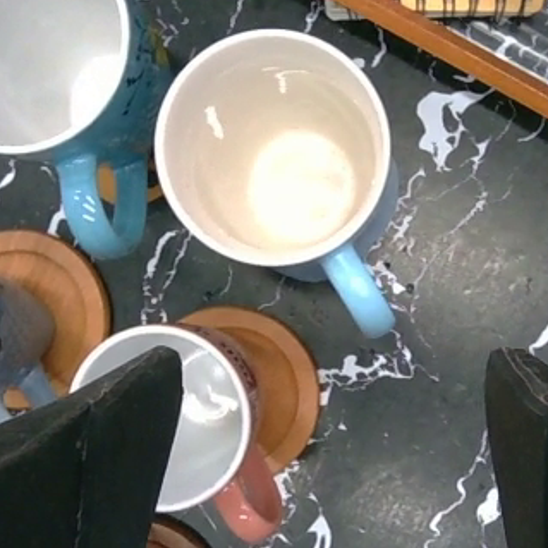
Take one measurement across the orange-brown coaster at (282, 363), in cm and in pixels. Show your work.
Actual span ≈ 7.8 cm
Edge pixels: (227, 306), (309, 441)
Span in pixels = sqrt((309 - 227)^2 + (441 - 306)^2) = 158 px
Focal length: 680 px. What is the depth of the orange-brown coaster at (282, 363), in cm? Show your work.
Depth = focal length * actual span / span in pixels = 680 * 7.8 / 158 = 33.6 cm
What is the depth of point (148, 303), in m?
0.34
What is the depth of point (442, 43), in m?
0.31
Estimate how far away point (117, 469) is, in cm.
10.8
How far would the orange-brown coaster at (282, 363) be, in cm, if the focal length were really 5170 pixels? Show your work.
Depth = focal length * actual span / span in pixels = 5170 * 7.8 / 158 = 255.2 cm
